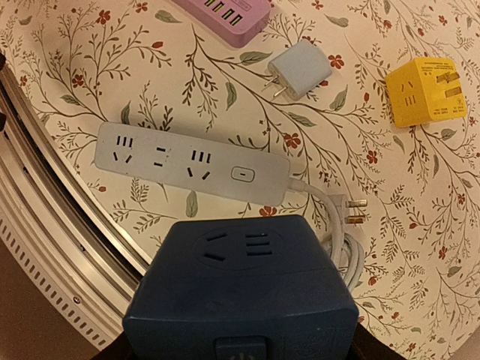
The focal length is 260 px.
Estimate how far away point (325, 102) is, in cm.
23.4
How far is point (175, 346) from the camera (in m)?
0.053
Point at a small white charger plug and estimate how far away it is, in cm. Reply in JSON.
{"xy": [298, 69], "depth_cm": 20.4}
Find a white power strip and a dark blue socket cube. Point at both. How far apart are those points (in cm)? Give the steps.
White power strip: pixel (214, 168), depth ≈ 20.7 cm
Dark blue socket cube: pixel (245, 289), depth ≈ 6.1 cm
Offset across the image ≈ 4.3 cm
Depth offset = 20.7 − 6.1 = 14.6 cm
Straight-line distance = √(offset across the image² + depth offset²) = √(4.3² + 14.6²) = 15.2 cm
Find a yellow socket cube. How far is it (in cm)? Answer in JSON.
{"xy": [425, 94], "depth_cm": 17.6}
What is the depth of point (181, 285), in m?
0.064
